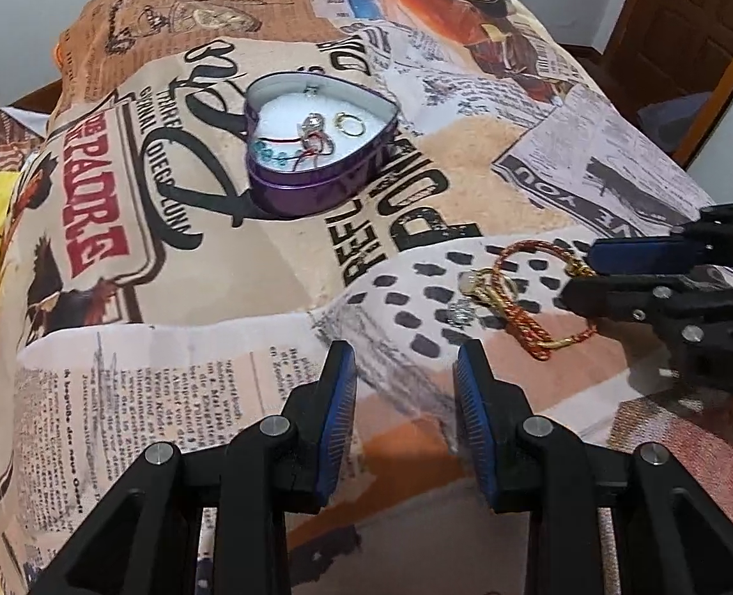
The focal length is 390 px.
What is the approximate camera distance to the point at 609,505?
6.3cm

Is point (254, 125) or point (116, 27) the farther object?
point (116, 27)

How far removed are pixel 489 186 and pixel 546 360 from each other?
0.107 meters

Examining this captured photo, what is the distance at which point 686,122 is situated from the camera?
1.072 meters

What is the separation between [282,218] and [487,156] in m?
0.129

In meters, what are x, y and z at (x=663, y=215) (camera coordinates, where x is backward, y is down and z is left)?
(-0.231, -0.057, -0.223)

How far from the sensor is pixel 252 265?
19.4cm

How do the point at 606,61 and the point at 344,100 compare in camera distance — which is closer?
the point at 344,100

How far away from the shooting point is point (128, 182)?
211 millimetres

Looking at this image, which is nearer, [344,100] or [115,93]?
[344,100]

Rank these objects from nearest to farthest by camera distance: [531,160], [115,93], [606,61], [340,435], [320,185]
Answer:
[340,435] → [320,185] → [531,160] → [115,93] → [606,61]

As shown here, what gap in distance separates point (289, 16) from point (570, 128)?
436 millimetres

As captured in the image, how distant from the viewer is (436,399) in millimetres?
124

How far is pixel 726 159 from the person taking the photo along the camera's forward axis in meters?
0.762

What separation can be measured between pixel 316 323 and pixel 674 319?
0.477 feet

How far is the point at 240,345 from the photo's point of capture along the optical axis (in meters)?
0.163

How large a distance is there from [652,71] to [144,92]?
215.4 cm

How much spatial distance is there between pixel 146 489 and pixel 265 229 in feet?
0.556

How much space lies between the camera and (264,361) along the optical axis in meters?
0.160

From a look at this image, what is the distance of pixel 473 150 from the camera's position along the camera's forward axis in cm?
22.0

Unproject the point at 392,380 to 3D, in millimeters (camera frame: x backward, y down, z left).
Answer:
(-131, 28, -8)

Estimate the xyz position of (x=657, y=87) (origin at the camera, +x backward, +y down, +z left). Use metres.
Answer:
(-1.348, -1.025, -1.446)

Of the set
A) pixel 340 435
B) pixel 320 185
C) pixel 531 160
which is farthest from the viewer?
pixel 531 160
